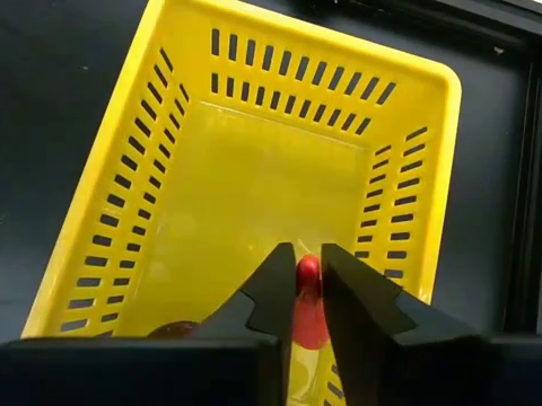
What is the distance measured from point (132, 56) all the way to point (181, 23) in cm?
2.5

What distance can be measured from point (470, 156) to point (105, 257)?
179 mm

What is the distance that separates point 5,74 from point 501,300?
262mm

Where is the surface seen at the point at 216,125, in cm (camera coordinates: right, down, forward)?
(-2.6, -3.7, 17.5)

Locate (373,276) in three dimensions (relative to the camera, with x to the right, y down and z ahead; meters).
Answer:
(0.023, 0.016, 0.081)

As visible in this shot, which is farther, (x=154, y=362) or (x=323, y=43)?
(x=323, y=43)

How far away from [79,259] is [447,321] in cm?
10.4

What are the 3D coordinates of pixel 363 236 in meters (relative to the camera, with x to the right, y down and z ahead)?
(0.041, 0.015, 0.164)

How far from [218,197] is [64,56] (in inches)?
4.07

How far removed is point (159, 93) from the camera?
0.460 feet

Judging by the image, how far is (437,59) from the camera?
7.85 inches

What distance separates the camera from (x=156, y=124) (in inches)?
5.66

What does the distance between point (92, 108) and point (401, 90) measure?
0.460 feet

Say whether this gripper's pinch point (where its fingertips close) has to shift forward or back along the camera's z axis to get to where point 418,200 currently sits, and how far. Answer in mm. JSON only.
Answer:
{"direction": "forward", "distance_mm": 23}

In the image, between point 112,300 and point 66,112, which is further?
point 66,112

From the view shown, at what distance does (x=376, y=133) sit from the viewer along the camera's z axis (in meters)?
0.166

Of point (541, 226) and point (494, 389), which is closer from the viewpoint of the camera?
point (494, 389)

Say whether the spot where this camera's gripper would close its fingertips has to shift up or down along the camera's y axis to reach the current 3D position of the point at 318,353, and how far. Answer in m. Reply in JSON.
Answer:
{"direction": "down", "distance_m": 0.048}

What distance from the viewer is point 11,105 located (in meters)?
0.173

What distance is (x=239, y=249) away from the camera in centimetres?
16.6

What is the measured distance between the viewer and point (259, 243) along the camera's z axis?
16.7 centimetres

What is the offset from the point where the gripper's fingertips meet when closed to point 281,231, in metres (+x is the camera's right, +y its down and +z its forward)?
(-0.008, -0.005, 0.060)

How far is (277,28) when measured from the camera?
5.10 inches

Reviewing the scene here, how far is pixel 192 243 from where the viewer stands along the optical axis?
165 mm

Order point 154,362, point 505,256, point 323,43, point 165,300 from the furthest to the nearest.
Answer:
point 505,256, point 165,300, point 323,43, point 154,362

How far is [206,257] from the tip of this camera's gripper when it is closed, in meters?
0.070

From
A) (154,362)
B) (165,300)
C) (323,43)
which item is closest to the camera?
(154,362)
